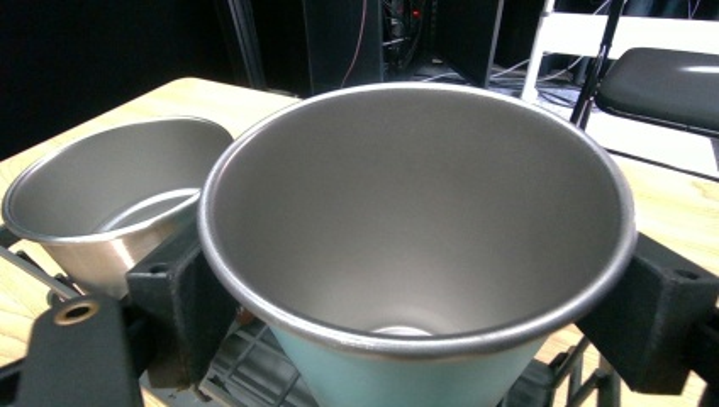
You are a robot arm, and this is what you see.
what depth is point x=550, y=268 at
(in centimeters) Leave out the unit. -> 8.5
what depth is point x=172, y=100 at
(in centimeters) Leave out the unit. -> 49.4
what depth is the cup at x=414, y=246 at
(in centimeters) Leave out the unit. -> 13.0
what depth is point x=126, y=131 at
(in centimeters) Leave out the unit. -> 16.4
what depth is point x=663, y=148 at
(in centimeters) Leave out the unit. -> 136.8
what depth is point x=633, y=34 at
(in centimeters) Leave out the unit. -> 131.3
